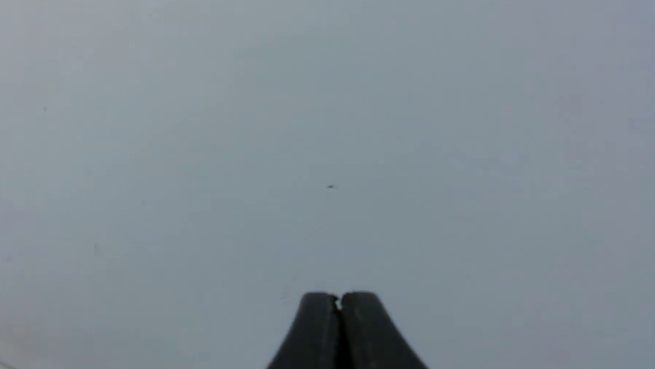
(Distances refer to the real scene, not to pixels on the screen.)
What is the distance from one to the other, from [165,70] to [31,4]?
0.424 feet

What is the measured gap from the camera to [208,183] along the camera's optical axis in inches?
22.21

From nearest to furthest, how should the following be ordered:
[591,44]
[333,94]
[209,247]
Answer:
[591,44]
[333,94]
[209,247]

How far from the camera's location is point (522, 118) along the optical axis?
44.2 cm

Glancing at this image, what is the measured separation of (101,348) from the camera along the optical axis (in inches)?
28.46

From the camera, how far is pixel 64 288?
70.1 cm

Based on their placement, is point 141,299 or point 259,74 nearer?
point 259,74

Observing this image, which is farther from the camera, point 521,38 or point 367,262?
point 367,262

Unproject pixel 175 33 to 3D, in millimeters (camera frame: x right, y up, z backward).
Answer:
(-118, 117, -506)

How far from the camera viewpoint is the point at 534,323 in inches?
20.33

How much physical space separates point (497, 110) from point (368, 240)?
0.153 metres

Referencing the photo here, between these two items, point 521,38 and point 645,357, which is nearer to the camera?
point 521,38

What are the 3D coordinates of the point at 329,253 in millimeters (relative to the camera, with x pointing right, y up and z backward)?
(2, -58, -554)

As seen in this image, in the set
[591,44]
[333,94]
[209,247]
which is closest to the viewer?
[591,44]

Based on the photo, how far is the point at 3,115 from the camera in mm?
614

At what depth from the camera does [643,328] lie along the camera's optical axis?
0.485 meters

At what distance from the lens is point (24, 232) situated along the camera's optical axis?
0.683 metres

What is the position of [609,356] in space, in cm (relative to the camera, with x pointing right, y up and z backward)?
(21.3, -13.0, -50.7)

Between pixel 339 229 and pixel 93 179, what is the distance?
24.4 centimetres

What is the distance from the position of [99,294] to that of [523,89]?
47.8cm

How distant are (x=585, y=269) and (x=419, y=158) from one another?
14.2cm

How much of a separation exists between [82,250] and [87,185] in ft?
0.271

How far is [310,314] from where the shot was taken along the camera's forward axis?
0.107 m
